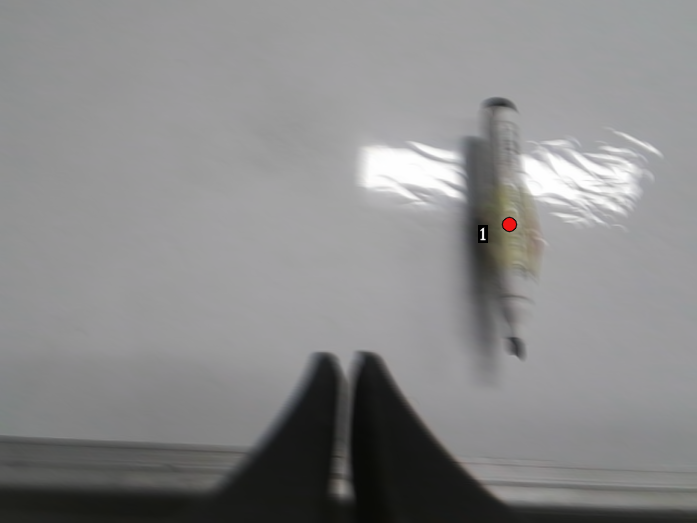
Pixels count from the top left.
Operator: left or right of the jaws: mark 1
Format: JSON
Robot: {"answer": "right"}
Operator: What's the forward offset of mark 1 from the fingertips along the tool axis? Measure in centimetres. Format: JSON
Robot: {"answer_cm": 15}
